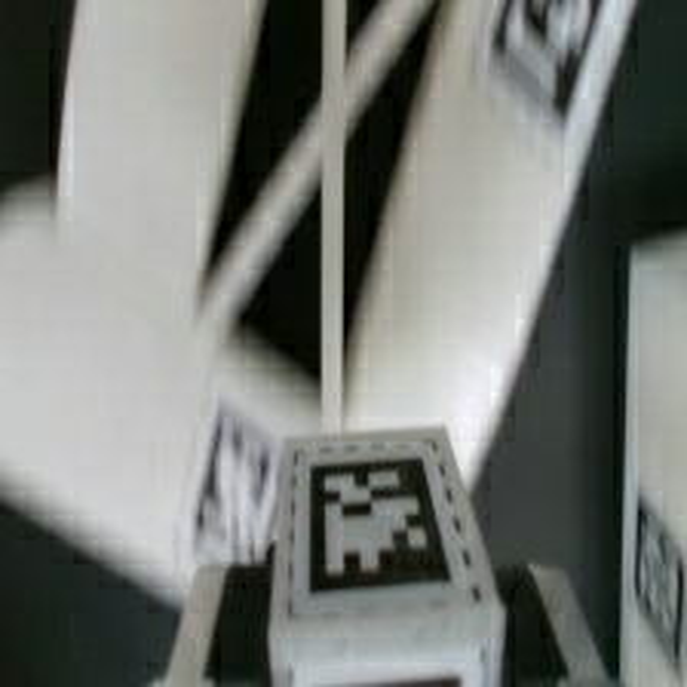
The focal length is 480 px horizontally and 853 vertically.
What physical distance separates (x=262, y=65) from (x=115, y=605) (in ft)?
0.325

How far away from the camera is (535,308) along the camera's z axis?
5.63 inches

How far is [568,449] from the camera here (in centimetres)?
15.2

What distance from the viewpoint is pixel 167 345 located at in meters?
0.135

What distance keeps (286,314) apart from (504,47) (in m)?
0.072

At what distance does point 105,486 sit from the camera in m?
0.140

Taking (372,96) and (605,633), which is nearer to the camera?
(372,96)

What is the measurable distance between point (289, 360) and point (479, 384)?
0.057 meters

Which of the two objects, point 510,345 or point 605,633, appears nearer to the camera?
point 510,345

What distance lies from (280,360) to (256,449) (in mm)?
17

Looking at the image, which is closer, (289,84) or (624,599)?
(289,84)

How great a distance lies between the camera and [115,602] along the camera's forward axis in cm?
14.5

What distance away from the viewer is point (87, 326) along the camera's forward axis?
13.2 cm

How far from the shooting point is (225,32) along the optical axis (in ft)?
0.402

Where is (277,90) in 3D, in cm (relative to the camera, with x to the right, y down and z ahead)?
(-1.8, -3.6, 12.6)

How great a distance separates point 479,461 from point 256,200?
0.080 meters

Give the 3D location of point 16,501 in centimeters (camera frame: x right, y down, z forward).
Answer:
(-9.4, 2.6, 13.8)

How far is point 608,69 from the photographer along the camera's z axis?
0.133 m

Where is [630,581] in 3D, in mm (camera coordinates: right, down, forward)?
(95, 46, 164)

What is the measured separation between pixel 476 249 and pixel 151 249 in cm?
9.0

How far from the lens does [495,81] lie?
0.429ft
